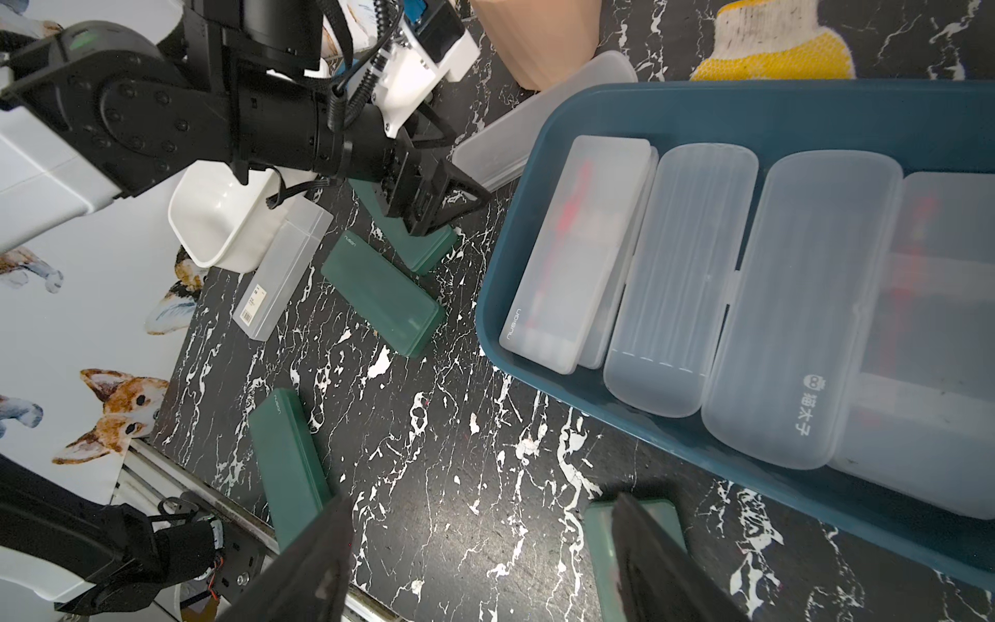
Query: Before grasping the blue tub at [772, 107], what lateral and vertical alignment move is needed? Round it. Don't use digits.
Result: right: twenty-one centimetres, then up: ten centimetres
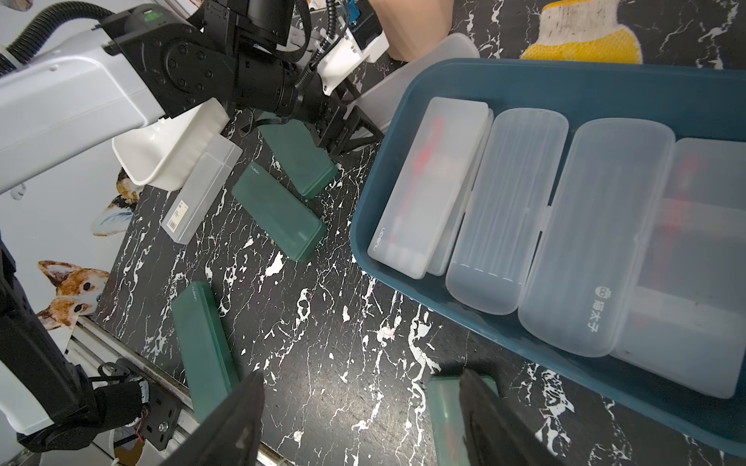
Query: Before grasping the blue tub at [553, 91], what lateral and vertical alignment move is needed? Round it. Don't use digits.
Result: right: twenty centimetres, then up: nine centimetres
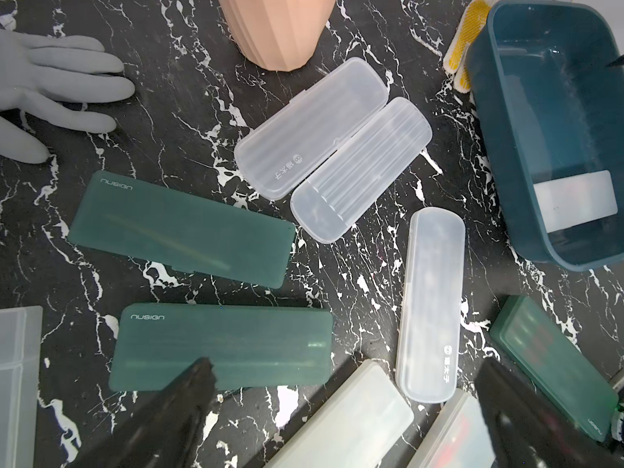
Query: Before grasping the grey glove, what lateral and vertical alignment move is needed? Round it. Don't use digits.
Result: left: thirty centimetres, then up: nine centimetres
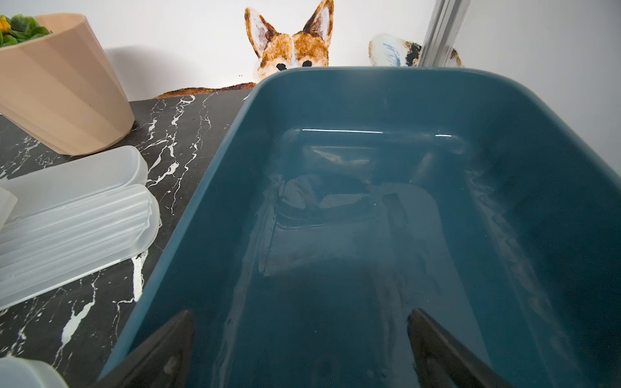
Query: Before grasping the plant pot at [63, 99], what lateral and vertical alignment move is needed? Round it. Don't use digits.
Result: left: twenty-six centimetres, then up: seven centimetres
